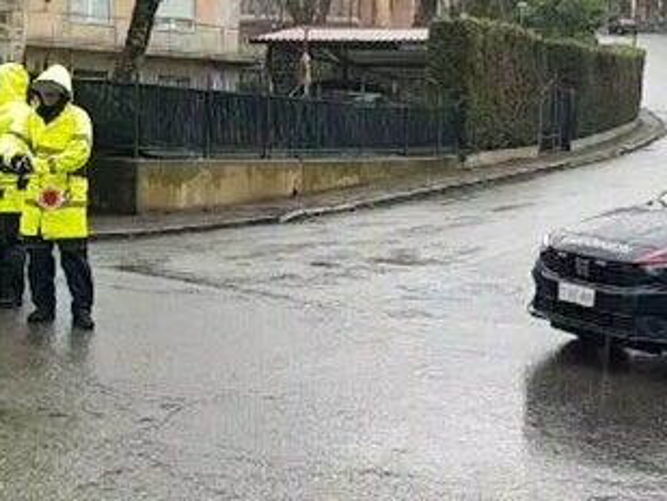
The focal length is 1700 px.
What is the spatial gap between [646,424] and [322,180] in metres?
17.1

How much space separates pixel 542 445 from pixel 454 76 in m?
25.0

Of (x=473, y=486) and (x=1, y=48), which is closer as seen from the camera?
(x=473, y=486)

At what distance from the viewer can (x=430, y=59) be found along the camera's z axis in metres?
33.6

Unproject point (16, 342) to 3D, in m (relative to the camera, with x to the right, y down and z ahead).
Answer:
(-2.03, 0.59, 10.82)

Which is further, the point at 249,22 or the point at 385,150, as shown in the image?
the point at 249,22

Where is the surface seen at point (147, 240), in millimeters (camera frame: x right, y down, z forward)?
(-2011, -106, 18395)

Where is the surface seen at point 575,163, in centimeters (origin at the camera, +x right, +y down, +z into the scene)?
(525, -190, 3732)

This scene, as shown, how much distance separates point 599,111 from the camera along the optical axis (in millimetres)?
44403

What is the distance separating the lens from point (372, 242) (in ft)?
64.1

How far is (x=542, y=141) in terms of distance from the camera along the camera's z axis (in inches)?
1513

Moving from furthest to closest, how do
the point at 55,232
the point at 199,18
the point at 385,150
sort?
the point at 199,18 > the point at 385,150 > the point at 55,232

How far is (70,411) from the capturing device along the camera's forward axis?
347 inches

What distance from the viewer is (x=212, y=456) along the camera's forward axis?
26.3ft

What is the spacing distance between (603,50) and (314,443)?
126ft

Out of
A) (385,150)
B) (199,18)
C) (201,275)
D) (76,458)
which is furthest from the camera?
(199,18)

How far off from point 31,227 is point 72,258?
1.13ft

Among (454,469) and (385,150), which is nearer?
(454,469)

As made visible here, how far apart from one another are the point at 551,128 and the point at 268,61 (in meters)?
6.63

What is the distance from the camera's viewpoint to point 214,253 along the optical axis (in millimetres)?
17282

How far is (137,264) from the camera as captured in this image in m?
15.9

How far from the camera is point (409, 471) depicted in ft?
26.4

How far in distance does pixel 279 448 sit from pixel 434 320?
516cm
